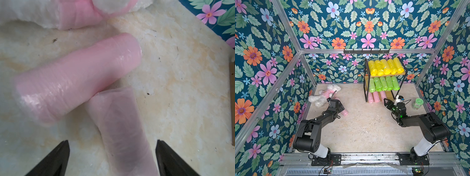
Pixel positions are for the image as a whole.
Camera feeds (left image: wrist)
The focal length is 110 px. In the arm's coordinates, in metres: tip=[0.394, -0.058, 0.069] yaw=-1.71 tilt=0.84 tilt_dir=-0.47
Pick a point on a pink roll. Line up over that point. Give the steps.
Pink roll: pixel (123, 130)
Spot straight below the gripper: (110, 143)
Error right in the image ≈ 0.012 m
Error up in the image ≈ 0.012 m
Image right, in the arm's axes = (cos(yaw), sin(yaw)) = (cos(-1.71), sin(-1.71)) = (-0.139, -0.990)
Image up, in the arm's axes = (-sin(yaw), cos(yaw)) = (0.990, -0.139)
Move = error right · image right + error up · image up = 0.012 · (-0.139, -0.990) + 0.012 · (0.990, -0.139) = (0.010, -0.014) m
Target = tip + move = (0.394, -0.058) + (0.010, -0.014) = (0.404, -0.072) m
Distance to move = √(0.010² + (-0.014)²) = 0.017 m
Lined up before the move (within 0.02 m)? 0.017 < 0.02, so yes
